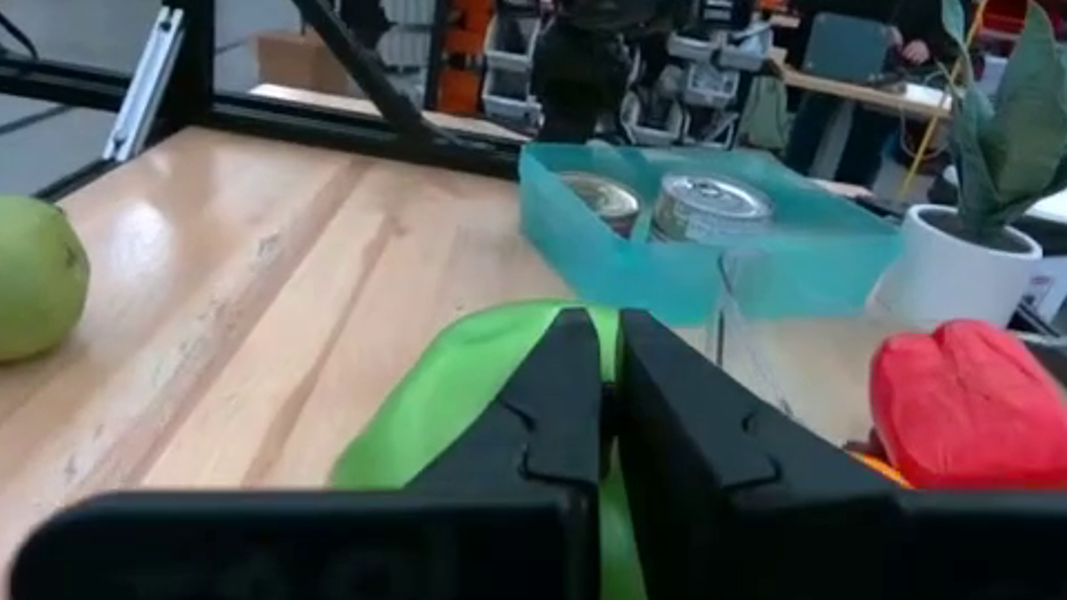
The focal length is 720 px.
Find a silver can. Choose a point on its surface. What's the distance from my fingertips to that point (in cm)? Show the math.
Where the fingertips would meet: at (599, 341), depth ~ 10.9 cm
Silver can: at (712, 212), depth ~ 51.1 cm
Forward = object depth - fingertip depth = 51.1 - 10.9 = 40.2 cm
Right of the fingertips ~ 11.9 cm
Down from the fingertips ~ -2.3 cm
Distance = sqrt(forward**2 + right**2 + down**2) = sqrt(40.2**2 + 11.9**2 + (-2.3)**2) = 42.0 cm
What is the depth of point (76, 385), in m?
0.339
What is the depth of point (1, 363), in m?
0.344
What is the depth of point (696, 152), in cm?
65.9
